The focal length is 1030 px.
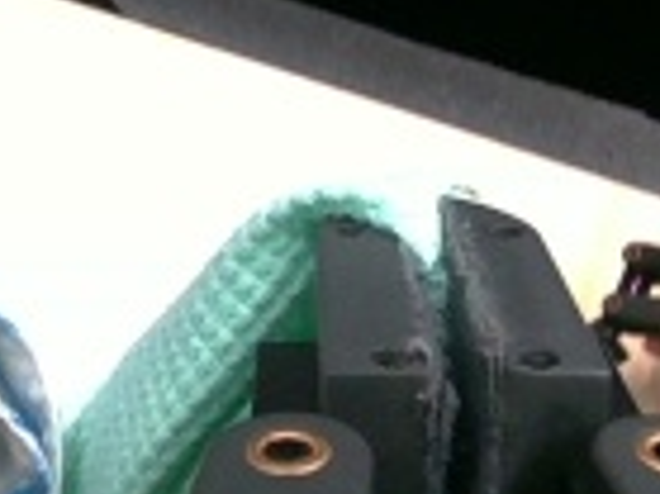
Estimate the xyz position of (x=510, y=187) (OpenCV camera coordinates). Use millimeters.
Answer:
(90, -30, 517)

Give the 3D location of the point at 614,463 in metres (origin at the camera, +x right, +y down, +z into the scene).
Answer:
(0.019, 0.015, 0.071)

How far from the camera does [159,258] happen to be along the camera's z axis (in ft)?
1.460

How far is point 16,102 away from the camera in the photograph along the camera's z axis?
51.5cm

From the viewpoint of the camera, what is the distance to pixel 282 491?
67 mm

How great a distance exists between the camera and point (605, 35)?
1.310m

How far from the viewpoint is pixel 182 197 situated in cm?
47.8

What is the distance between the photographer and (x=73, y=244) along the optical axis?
1.460 ft

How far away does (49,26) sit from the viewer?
0.570 meters

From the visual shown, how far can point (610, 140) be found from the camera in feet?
5.354

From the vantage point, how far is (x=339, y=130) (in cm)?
53.2

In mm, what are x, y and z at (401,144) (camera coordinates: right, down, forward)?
(36, -53, 530)
